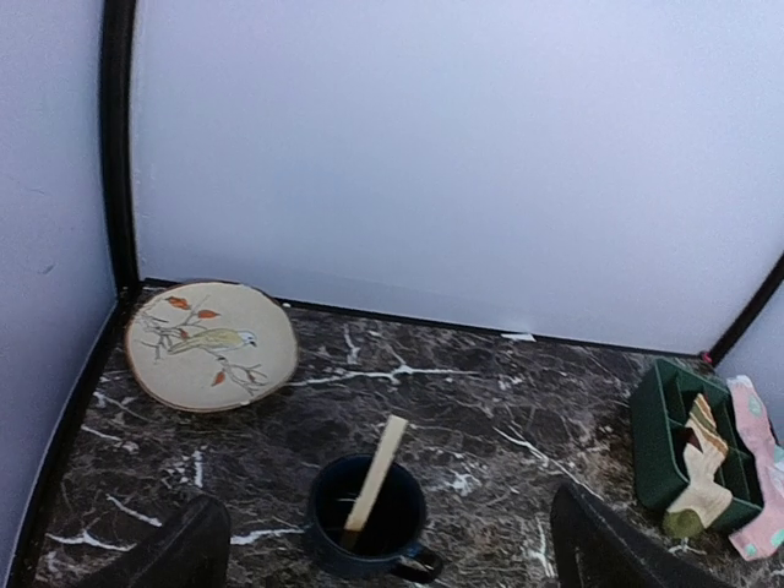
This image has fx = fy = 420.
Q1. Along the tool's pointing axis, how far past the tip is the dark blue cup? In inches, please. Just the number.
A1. 3.8

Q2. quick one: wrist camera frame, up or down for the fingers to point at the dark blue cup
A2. down

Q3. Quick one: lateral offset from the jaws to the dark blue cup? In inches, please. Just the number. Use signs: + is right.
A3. 0.3

